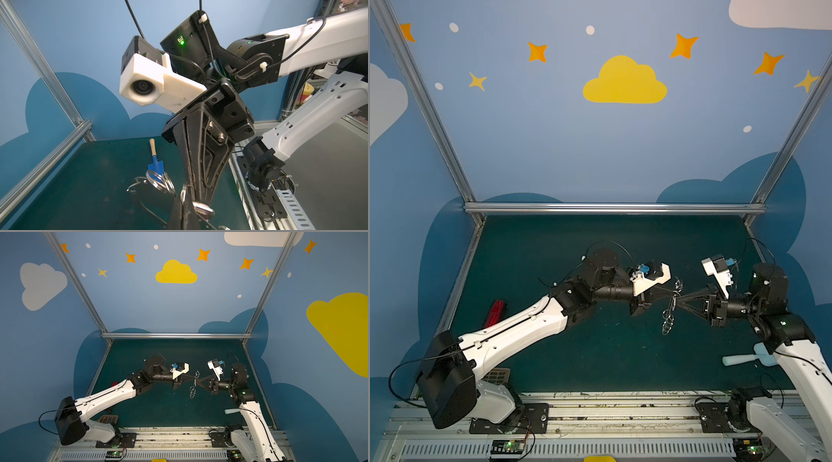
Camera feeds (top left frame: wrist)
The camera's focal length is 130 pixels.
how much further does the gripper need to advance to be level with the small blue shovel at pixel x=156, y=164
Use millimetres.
328mm
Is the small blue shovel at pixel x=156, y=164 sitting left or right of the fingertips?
Left
